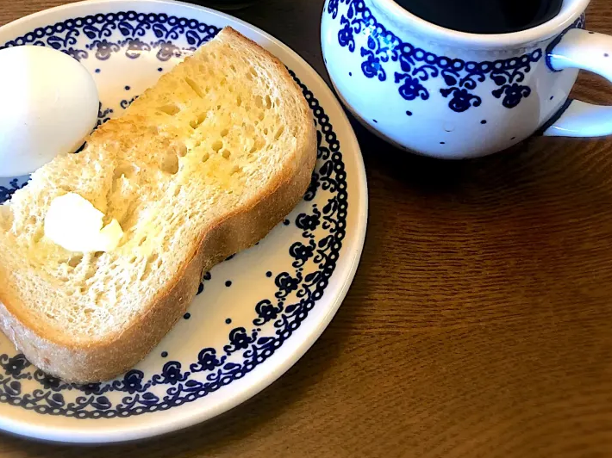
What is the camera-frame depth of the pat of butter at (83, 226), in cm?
28.6
